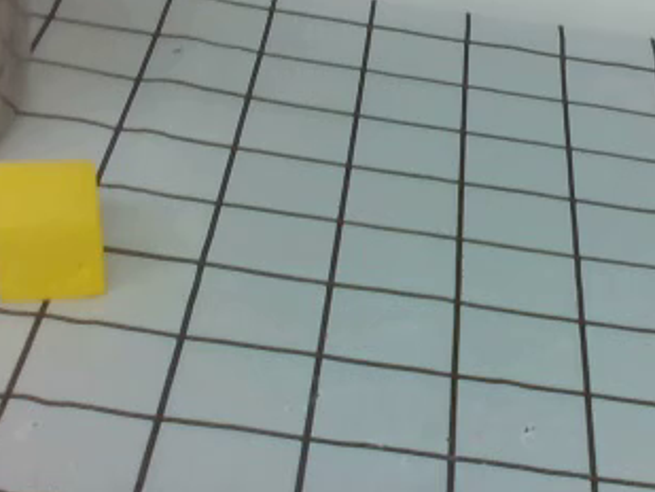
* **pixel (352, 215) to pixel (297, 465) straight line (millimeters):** 139
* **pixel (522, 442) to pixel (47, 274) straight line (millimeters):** 177
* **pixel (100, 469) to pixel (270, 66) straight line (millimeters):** 252
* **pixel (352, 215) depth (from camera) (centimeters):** 52.5
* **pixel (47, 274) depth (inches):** 18.3
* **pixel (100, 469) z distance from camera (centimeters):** 40.7
